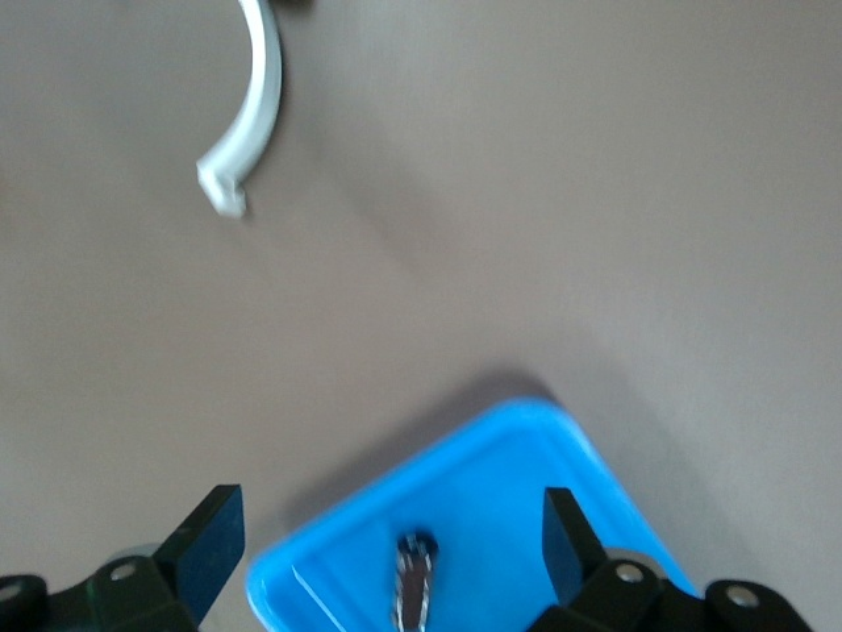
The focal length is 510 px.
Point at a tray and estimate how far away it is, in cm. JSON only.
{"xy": [526, 461], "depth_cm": 34.2}
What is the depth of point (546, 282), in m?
0.317
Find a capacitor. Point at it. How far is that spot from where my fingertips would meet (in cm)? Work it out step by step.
Where the fingertips would meet: at (393, 514), depth ≈ 16.4 cm
Capacitor: at (417, 594), depth ≈ 34.7 cm
Ahead = object depth - fingertip depth = 34.7 - 16.4 = 18.3 cm
Right of the fingertips ≈ 0.5 cm
Down from the fingertips ≈ 12.4 cm
Straight-line distance = √(ahead² + right² + down²) = √(18.3² + 0.5² + 12.4²) = 22.1 cm
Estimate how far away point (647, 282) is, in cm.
31.1
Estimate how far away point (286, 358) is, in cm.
34.8
